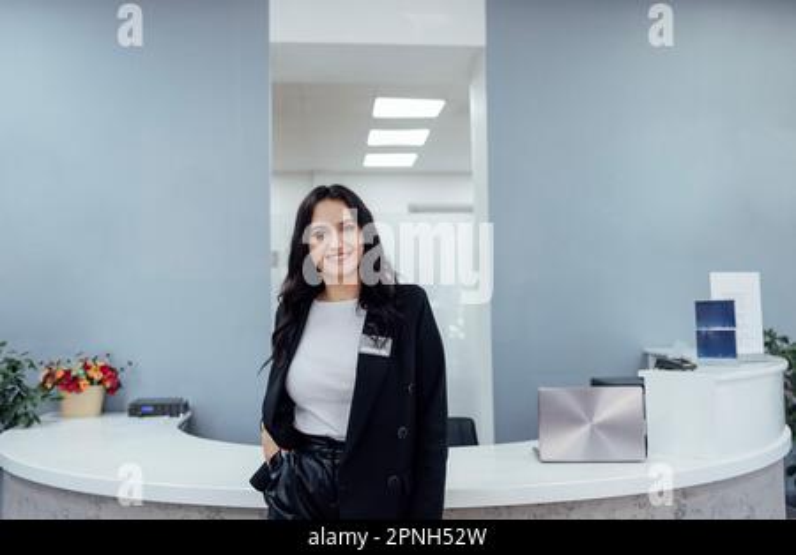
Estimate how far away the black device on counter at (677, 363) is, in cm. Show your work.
Endpoints: (654, 362), (697, 366)
Actual span ≈ 14.3 cm
Apparent span = √((697 - 654)² + (366 - 362)²) = 43 px
Focal length ≈ 630 px
Distance = focal length · actual span / apparent span = 630 · 14.3 / 43 = 209.5 cm
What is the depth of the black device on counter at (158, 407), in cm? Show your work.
Endpoints: (127, 407), (189, 407)
Actual span ≈ 28.7 cm
Apparent span = 189 - 127 = 62 px
Distance = focal length · actual span / apparent span = 630 · 28.7 / 62 = 291.6 cm
